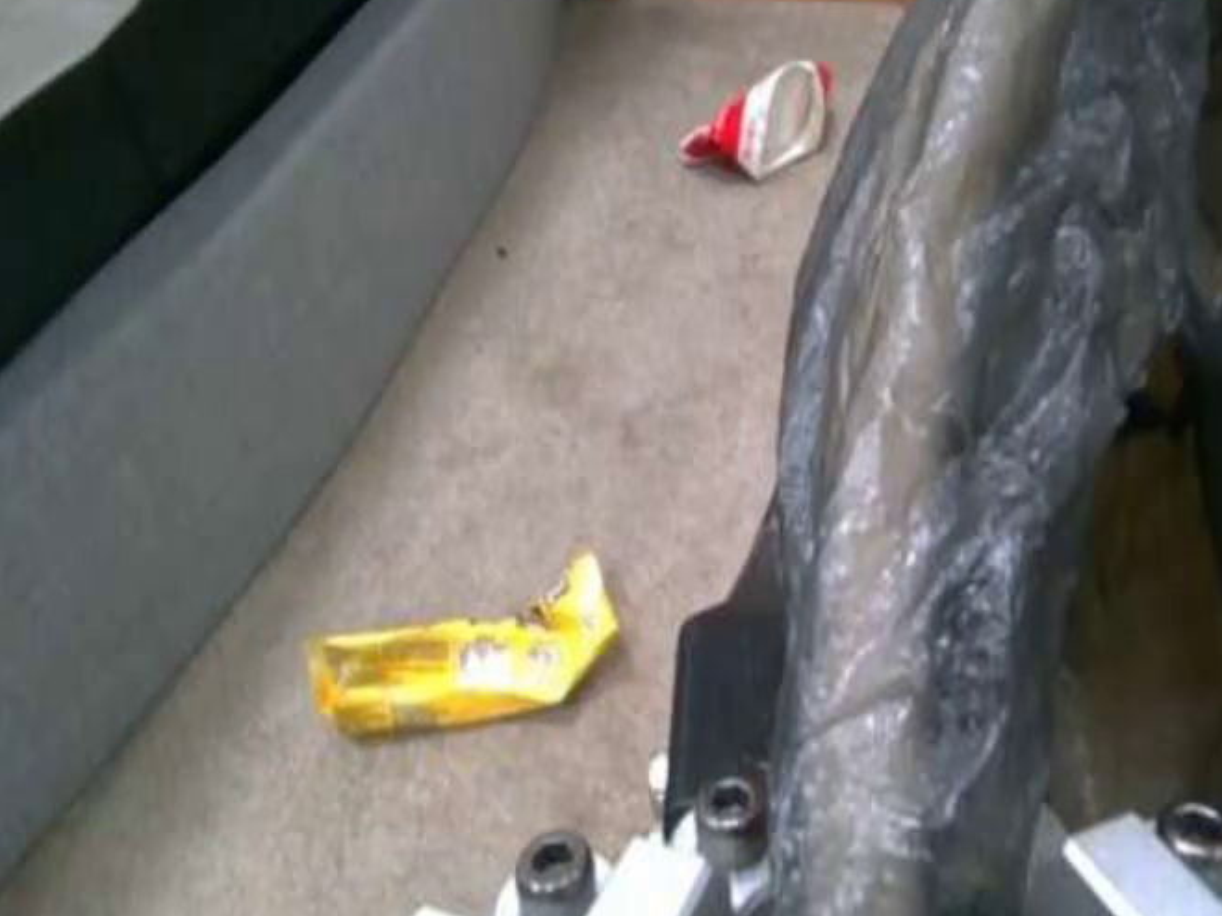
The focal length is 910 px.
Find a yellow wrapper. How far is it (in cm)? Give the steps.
Position in the image: (468, 666)
Endpoints: (318, 709), (616, 614)
Apparent size = √((616 − 318)² + (709 − 614)²) = 313 px
Real size ≈ 19.7 cm
Depth = focal length × real size / apparent size = 910 × 19.7 / 313 = 57.3 cm
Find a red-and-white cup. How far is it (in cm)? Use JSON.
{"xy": [768, 123], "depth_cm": 91.5}
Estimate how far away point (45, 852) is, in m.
0.541
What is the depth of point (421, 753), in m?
0.590
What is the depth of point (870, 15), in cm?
113.1
